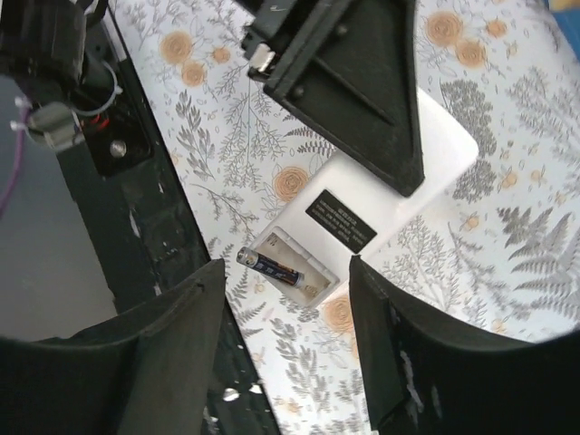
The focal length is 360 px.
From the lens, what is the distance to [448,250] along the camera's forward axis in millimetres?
365

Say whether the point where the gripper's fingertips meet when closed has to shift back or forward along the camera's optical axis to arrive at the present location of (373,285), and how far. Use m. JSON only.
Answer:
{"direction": "back", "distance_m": 0.040}

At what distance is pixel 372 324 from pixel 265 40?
4.42 inches

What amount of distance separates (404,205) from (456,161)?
0.103 feet

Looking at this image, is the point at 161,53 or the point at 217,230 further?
the point at 161,53

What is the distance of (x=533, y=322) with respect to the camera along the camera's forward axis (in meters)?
0.351

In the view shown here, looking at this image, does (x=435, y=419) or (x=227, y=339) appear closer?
(x=435, y=419)

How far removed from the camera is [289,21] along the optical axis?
145mm

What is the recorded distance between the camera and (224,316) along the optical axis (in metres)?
0.389

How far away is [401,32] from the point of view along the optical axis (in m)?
0.146

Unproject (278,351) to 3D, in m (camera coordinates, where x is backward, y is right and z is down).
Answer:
(-0.375, -0.012, 0.137)

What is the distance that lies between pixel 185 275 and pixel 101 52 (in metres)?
0.286

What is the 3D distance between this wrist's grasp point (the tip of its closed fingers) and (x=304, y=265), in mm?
60

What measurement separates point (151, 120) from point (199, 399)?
1.245 feet

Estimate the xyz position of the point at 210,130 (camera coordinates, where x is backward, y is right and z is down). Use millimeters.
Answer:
(-403, -90, -104)

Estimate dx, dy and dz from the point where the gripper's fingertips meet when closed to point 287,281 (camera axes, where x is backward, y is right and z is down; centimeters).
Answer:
(-5.9, 0.0, 1.6)

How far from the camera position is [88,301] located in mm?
402

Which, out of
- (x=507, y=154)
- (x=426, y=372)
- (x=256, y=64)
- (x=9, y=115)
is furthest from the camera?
(x=9, y=115)

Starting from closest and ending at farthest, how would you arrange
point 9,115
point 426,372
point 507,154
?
point 426,372
point 507,154
point 9,115

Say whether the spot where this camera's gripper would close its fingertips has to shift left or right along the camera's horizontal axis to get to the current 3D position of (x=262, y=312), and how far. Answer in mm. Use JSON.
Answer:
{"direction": "left", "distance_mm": 28}

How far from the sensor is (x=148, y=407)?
0.069m

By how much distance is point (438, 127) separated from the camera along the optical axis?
165mm

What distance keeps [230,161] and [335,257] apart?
23.7cm

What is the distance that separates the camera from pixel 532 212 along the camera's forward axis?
359mm

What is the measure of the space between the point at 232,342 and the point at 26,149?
340 millimetres

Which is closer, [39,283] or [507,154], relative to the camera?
[507,154]

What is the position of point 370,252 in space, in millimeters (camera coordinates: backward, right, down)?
(-193, 43, 17)
